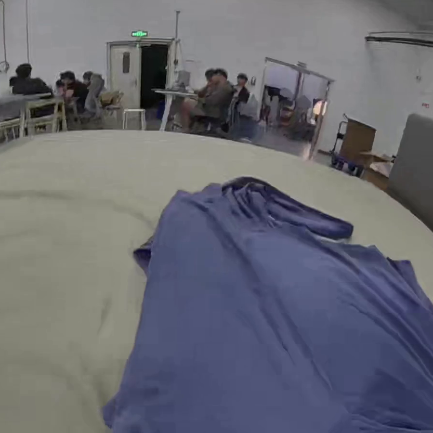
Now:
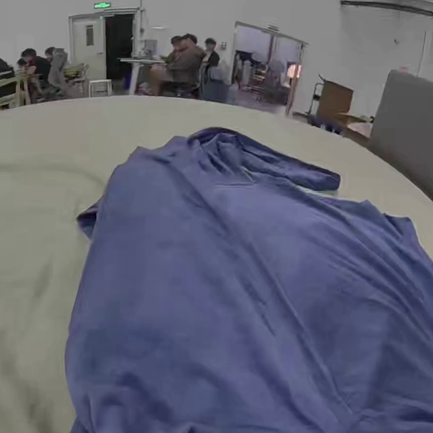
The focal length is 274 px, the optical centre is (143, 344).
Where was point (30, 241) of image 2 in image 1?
[92, 270]
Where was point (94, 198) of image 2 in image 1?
[145, 235]
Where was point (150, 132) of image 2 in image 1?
[188, 176]
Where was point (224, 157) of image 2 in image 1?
[253, 206]
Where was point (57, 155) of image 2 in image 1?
[107, 192]
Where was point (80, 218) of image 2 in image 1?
[135, 253]
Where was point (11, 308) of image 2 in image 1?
[79, 324]
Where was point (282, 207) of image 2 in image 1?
[300, 258]
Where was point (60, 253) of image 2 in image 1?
[119, 284]
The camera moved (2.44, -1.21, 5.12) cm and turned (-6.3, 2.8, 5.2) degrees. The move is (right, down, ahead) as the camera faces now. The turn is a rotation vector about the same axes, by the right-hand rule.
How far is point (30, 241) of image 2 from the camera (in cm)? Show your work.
Same point in image 1: (92, 270)
Lens distortion: too large to triangulate
Depth ~ 22.9 cm
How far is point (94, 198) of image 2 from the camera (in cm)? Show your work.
Same point in image 1: (145, 235)
Lens distortion: too large to triangulate
Depth ~ 27.2 cm
